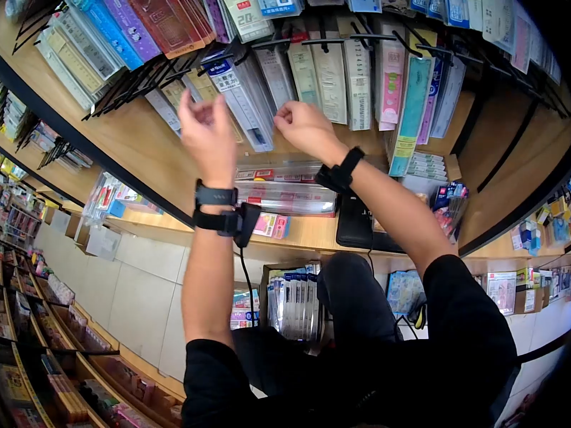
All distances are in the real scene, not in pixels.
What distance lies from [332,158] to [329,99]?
163mm

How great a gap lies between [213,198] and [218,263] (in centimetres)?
8.9

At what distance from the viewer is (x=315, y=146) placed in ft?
1.03

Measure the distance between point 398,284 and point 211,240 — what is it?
0.93m

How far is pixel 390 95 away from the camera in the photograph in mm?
321

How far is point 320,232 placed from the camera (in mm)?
665

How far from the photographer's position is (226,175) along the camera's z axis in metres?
0.28

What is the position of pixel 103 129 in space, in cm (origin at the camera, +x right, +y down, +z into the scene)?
(-39.5, -19.1, 33.5)

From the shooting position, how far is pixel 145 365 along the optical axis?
0.91 m

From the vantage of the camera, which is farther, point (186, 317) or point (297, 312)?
point (297, 312)

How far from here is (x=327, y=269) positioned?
1.919 feet

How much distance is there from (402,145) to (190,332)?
52.1cm

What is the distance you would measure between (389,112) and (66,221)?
229.9 centimetres

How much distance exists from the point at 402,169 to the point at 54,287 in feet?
9.54

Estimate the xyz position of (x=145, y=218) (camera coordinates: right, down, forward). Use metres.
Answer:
(-0.623, 0.022, 0.849)

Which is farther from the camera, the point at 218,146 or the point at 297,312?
the point at 297,312

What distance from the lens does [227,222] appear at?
286mm

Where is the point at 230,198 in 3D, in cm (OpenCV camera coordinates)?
(-7.2, -2.1, 28.5)

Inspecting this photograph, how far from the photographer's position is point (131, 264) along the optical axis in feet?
3.92

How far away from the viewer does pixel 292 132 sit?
32.7cm
